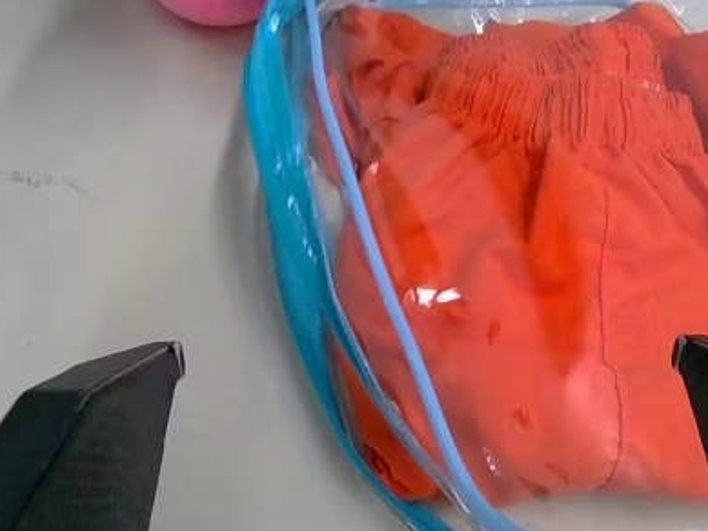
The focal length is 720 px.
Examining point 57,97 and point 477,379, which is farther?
point 57,97

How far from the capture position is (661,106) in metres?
0.24

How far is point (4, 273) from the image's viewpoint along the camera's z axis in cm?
22.0

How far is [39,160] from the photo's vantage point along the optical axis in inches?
9.86

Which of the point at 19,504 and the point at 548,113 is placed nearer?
the point at 19,504

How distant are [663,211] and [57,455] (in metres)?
0.20

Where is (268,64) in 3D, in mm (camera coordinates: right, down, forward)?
(-26, -63, 230)

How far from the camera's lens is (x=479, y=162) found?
0.725 feet

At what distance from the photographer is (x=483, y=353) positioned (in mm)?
179

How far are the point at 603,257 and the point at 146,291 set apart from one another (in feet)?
0.44

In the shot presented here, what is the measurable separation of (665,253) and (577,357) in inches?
2.02

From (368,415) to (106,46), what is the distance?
193 millimetres

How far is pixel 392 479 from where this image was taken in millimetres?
177

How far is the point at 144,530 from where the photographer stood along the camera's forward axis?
0.09 m

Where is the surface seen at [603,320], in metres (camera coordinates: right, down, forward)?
(0.066, 0.015, 0.187)

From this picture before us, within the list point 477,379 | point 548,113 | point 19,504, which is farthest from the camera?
point 548,113

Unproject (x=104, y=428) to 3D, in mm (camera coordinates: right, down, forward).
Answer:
(-26, 17, 76)

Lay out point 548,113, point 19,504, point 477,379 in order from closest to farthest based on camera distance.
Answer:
1. point 19,504
2. point 477,379
3. point 548,113

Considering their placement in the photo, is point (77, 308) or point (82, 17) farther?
point (82, 17)

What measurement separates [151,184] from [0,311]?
0.206 feet

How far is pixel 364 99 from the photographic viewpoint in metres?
0.24

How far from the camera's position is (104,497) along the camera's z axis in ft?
0.25

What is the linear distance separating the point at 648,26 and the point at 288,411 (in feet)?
0.68
